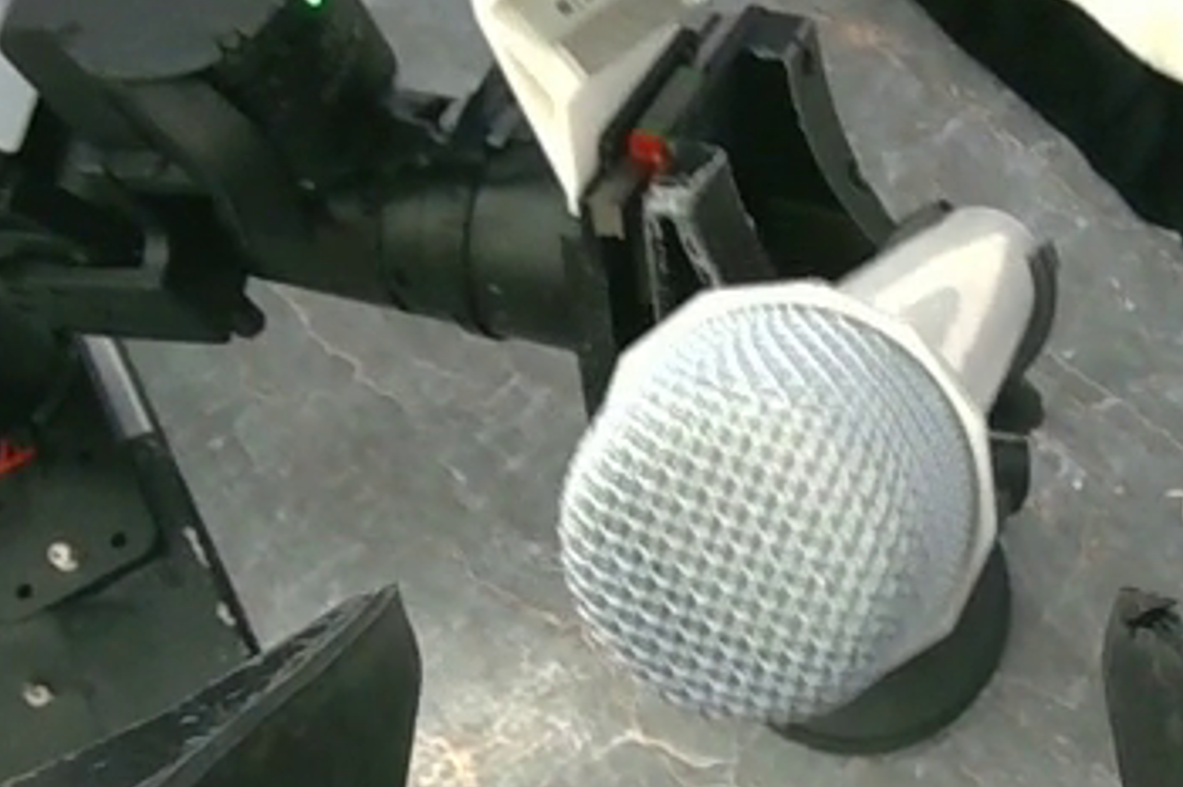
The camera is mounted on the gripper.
> Determine whether the silver-grey microphone at (775, 488) is narrower than 2.1 cm.
[A] No
[B] Yes
A
